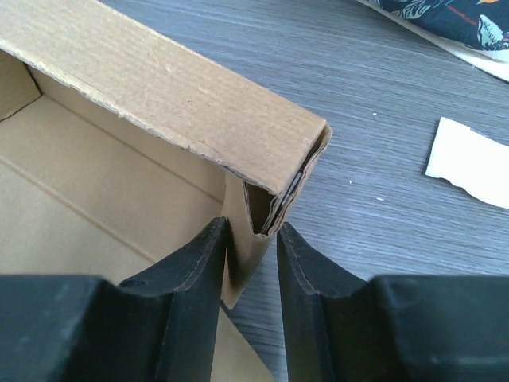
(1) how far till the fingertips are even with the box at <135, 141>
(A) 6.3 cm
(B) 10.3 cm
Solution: A
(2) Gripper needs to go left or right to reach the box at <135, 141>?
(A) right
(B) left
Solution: B
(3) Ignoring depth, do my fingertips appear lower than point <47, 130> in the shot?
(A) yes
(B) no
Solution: A
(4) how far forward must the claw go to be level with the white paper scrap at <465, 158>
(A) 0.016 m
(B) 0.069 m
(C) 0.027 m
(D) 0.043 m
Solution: B
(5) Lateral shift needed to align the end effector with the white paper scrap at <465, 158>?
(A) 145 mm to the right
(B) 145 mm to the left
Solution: A
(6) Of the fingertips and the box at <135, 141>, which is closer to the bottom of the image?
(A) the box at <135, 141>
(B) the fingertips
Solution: B
